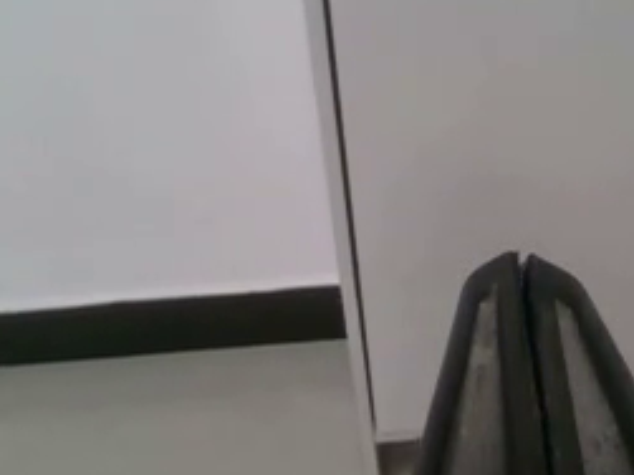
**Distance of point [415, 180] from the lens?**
About 53.3 centimeters

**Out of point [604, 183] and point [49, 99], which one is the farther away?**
Point [49, 99]

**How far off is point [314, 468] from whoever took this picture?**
About 84.4 centimeters

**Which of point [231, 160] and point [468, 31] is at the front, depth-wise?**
Point [468, 31]

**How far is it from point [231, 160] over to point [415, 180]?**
About 36.4 centimeters

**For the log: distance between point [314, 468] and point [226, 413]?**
About 12.4 centimeters

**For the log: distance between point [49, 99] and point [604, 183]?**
About 53.7 centimeters

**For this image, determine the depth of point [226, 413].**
About 90.8 centimeters

